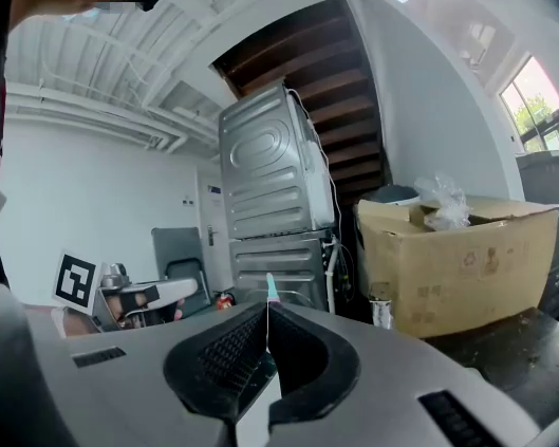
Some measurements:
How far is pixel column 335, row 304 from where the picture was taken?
about 620 millimetres
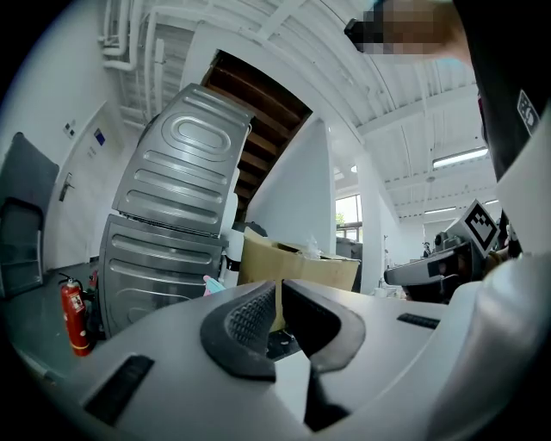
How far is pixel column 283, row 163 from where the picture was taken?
about 1813 millimetres
